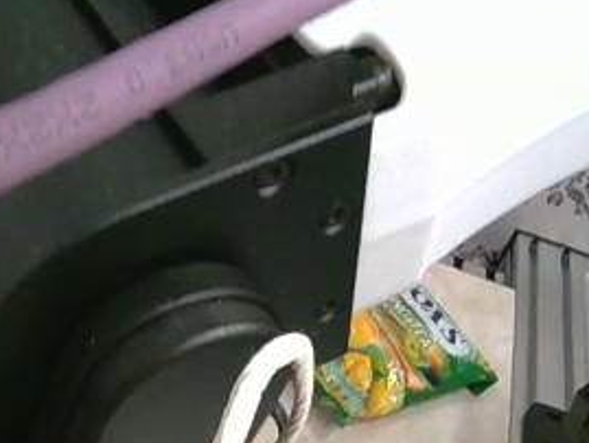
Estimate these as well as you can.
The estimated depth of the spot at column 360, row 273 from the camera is 143 mm.
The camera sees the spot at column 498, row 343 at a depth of 680 mm.
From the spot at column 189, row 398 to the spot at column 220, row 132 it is 36 mm.
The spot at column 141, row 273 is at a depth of 114 mm.
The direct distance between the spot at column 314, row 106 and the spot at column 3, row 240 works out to 46 mm.
